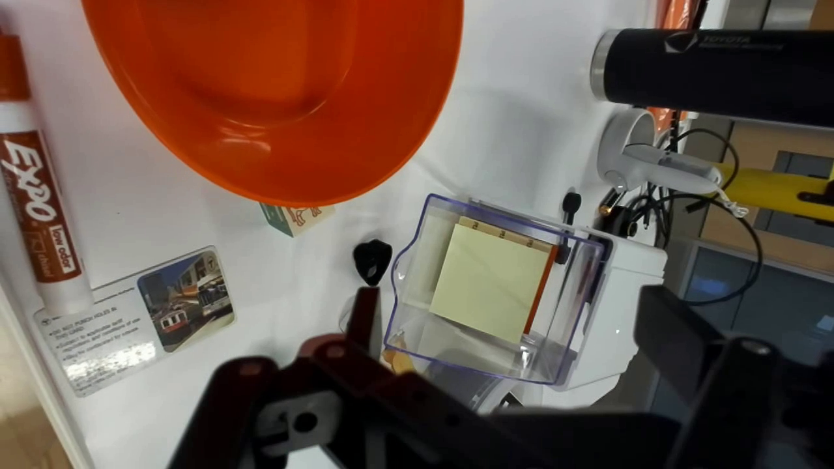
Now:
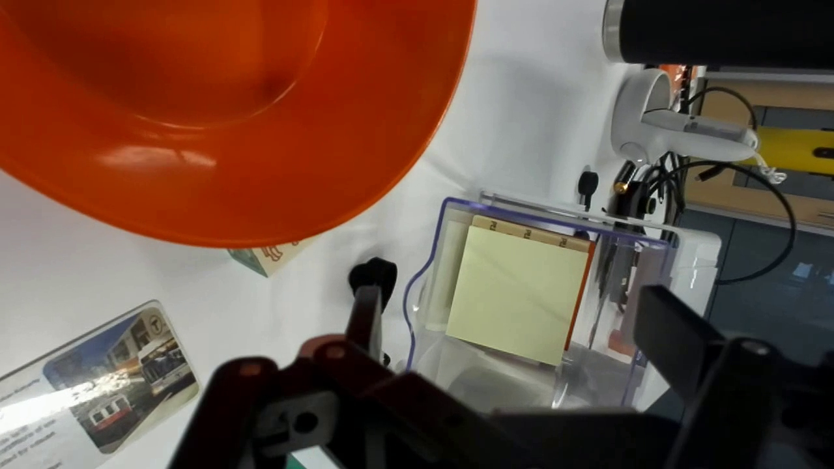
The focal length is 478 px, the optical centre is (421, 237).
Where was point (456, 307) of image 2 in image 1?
[439, 290]
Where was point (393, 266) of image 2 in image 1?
[389, 247]
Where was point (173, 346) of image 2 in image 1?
[221, 282]
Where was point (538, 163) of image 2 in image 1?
[524, 180]
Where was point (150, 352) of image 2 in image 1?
[205, 283]
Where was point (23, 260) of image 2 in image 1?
[136, 204]
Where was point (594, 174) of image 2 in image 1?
[577, 195]
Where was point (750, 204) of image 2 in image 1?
[771, 249]
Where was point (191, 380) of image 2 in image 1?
[230, 310]
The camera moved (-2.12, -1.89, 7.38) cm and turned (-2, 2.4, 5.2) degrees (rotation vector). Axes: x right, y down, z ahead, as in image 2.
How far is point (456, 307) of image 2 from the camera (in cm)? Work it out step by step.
Match in image 1: (439, 290)
Lens distortion: small
Corrected for the turn = (439, 290) rotated by (2, -2.4, -5.2) degrees = (423, 272)
Parallax in y = 272 - 307 = -35 px
Pixels from centre = 272 - 237 = 35 px
Depth = (focal length * move down - pixels from centre * move ahead) / parallax = (478 * (-1.89) - 35 * 7.38) / (-35) = (-903.42 - 258.3) / (-35) = -1161.72 / (-35) = 33.2 cm
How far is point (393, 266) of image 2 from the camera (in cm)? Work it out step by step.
Match in image 1: (389, 247)
Lens distortion: small
Corrected for the turn = (389, 247) rotated by (2, -2.4, -5.2) degrees = (369, 234)
Parallax in y = 234 - 266 = -32 px
Pixels from centre = 234 - 237 = -3 px
Depth = (focal length * move down - pixels from centre * move ahead) / parallax = (478 * (-1.89) - (-3) * 7.38) / (-32) = (-903.42 - (-22.14)) / (-32) = -881.28 / (-32) = 27.5 cm
